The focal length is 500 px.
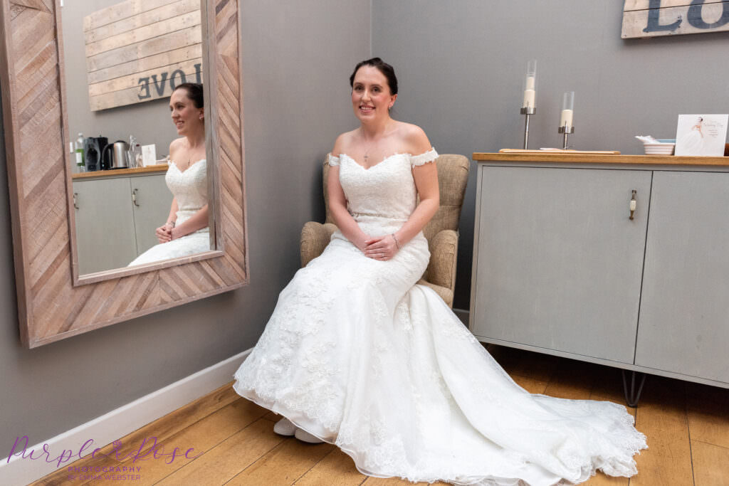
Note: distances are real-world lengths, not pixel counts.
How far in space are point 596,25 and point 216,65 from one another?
172 centimetres

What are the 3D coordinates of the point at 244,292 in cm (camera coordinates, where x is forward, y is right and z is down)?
(220, -52, 22)

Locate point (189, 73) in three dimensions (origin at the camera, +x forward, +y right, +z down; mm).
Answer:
(1814, -633, -611)

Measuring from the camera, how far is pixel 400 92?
2855 mm

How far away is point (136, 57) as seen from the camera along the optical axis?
1633 millimetres

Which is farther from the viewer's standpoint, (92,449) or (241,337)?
(241,337)

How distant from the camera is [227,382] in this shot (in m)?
2.16

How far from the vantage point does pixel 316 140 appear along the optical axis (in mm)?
2539

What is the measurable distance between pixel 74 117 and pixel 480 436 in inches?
62.7

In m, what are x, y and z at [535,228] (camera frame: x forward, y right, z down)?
(2.08, 0.70, -0.06)

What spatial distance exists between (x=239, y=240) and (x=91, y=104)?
76 centimetres

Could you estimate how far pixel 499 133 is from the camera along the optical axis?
2600mm

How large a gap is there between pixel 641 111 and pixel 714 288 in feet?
2.96

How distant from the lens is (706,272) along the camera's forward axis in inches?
71.7

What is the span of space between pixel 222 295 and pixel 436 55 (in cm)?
170

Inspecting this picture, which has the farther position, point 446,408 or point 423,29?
point 423,29

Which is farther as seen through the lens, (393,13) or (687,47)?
(393,13)

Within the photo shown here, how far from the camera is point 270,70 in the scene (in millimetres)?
2203

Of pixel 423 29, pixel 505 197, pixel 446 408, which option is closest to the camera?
pixel 446 408

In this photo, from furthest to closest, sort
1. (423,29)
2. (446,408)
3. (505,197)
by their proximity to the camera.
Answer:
(423,29)
(505,197)
(446,408)

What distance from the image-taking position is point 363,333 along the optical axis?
1.62 metres

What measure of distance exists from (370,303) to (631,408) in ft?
3.93

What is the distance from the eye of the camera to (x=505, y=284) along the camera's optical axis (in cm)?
216
